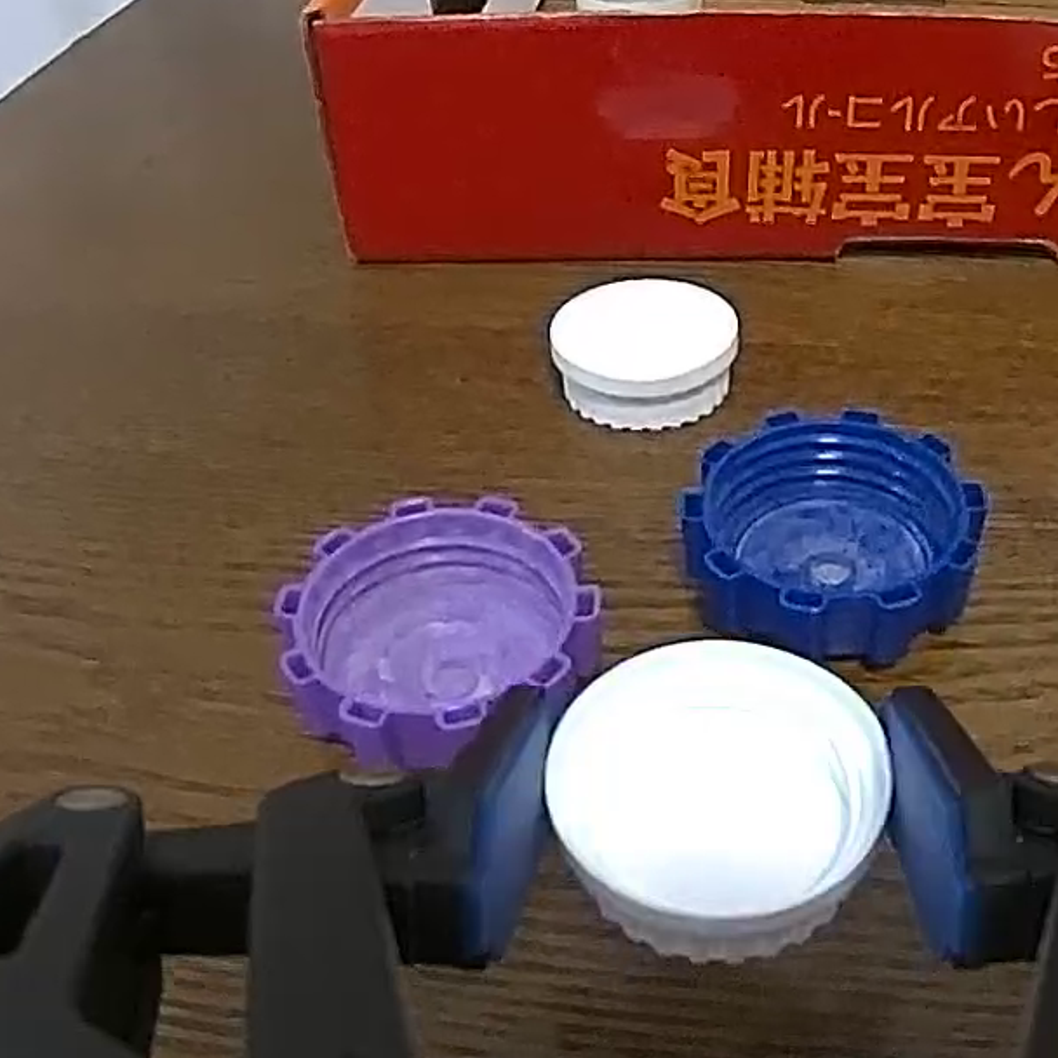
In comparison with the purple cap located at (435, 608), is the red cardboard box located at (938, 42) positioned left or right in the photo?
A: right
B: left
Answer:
A: right
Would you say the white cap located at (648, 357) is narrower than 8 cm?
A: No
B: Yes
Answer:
B: Yes
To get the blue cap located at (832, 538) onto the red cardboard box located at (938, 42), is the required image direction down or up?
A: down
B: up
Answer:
B: up
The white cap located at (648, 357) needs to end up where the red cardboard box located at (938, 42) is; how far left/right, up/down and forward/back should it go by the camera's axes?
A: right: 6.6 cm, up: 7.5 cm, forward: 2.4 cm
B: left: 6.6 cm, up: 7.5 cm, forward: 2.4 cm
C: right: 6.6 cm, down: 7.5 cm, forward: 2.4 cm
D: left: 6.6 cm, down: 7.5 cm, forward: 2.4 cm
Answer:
A: right: 6.6 cm, up: 7.5 cm, forward: 2.4 cm
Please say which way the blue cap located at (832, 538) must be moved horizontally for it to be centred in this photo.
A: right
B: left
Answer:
B: left
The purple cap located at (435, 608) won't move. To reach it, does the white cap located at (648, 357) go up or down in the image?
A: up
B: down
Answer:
B: down
